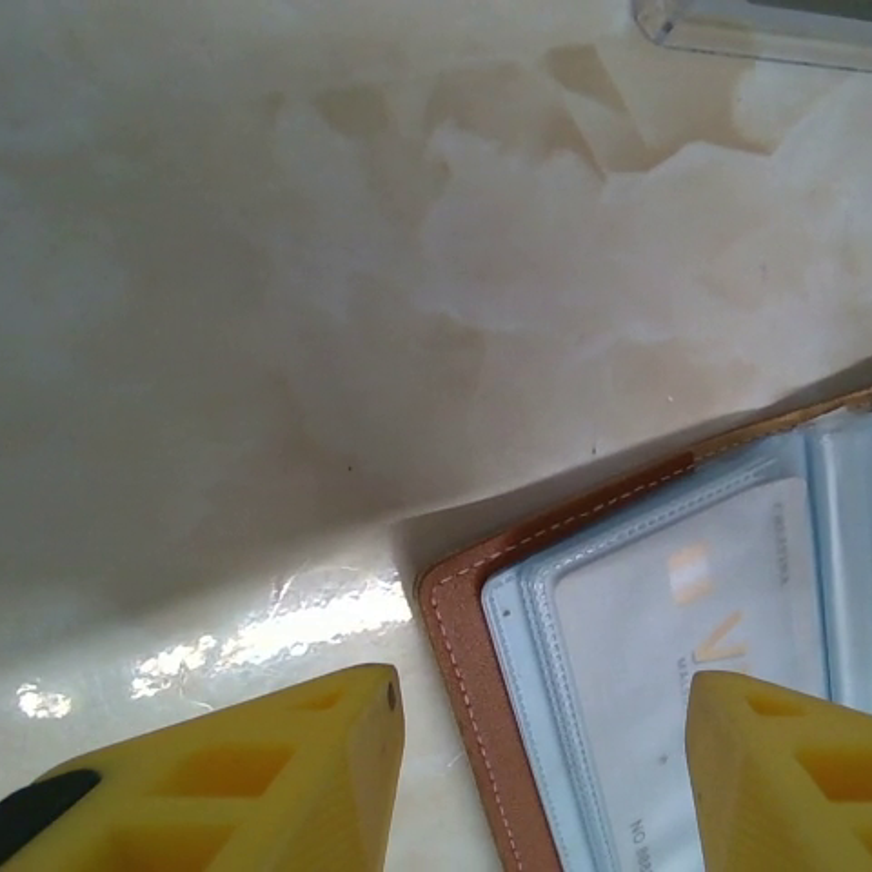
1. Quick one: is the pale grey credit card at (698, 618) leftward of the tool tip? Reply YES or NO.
NO
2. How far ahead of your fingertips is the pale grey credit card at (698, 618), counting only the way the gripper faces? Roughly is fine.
3 cm
